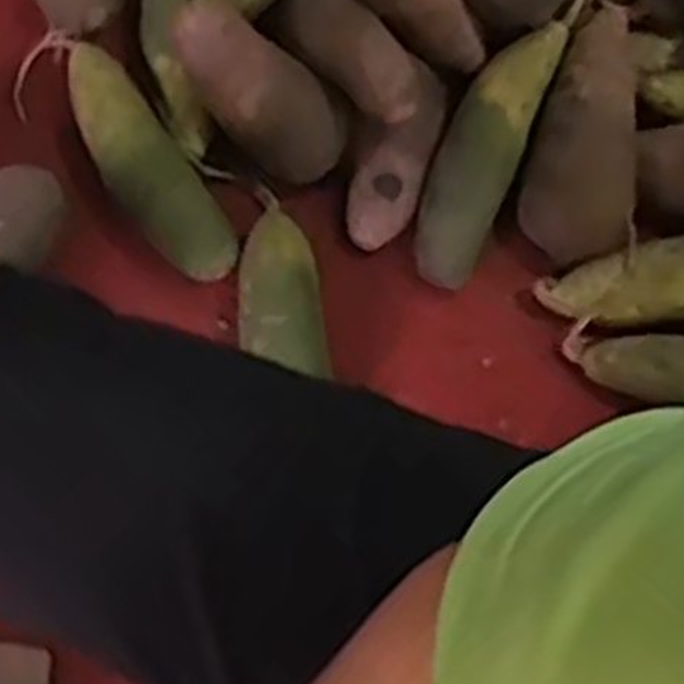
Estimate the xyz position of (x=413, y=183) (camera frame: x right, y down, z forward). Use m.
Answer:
(0.051, -0.117, 0.876)

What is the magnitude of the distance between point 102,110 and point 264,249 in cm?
16.5

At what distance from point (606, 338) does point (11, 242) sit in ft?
1.389

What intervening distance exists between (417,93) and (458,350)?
18.9 centimetres

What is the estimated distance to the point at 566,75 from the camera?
0.876 m

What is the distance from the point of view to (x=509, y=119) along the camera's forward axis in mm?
864

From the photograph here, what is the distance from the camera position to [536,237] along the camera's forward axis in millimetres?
899

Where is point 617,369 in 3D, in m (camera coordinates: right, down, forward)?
(0.187, 0.017, 0.854)

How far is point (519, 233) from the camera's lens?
92.8cm

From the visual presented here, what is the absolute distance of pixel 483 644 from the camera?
0.271 metres

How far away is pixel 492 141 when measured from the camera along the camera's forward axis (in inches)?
34.29

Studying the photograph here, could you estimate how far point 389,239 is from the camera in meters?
0.885

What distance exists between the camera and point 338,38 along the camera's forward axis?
2.762 feet

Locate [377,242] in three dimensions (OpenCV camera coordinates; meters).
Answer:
(0.025, -0.075, 0.888)

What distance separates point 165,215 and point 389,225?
6.43 inches

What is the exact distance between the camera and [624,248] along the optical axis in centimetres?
88.1
